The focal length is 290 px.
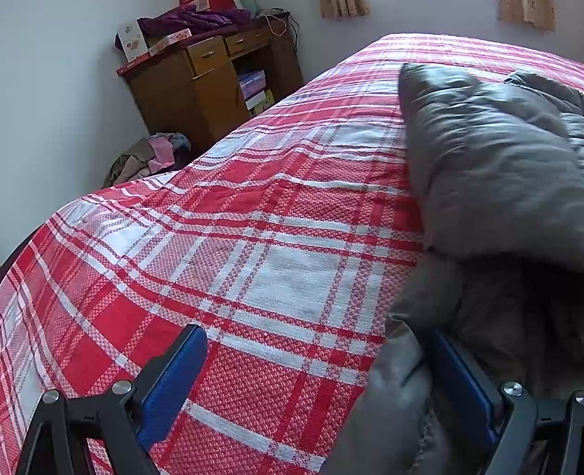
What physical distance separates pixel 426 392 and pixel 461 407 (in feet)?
0.05

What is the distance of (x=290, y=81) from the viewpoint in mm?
1885

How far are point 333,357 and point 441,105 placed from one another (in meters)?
0.14

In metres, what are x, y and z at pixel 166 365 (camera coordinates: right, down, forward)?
(-0.043, 0.042, 0.083)

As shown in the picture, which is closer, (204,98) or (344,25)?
(204,98)

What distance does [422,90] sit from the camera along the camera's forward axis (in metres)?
0.15

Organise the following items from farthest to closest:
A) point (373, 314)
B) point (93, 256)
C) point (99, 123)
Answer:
point (99, 123) → point (93, 256) → point (373, 314)

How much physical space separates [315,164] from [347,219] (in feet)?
0.24

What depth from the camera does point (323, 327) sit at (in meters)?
0.13

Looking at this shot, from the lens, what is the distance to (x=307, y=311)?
0.13 m

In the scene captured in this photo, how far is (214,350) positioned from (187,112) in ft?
4.86

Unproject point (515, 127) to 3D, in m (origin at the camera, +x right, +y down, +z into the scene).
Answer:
(0.095, -0.050, 0.090)

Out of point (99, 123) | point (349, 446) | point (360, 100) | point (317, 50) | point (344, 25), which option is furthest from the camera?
point (317, 50)

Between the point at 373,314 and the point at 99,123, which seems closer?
the point at 373,314

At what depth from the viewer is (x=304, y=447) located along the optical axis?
0.09 metres

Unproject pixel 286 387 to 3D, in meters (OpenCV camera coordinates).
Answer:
(-0.003, 0.063, 0.109)

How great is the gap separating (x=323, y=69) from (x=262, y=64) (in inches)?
19.68

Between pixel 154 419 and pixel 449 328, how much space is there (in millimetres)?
105

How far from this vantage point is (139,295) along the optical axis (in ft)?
0.54

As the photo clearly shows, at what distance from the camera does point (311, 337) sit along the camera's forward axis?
0.12 metres

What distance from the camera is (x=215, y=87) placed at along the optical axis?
130.1 centimetres

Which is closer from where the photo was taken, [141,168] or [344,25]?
[141,168]

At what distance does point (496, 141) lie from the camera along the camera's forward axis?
0.09 meters
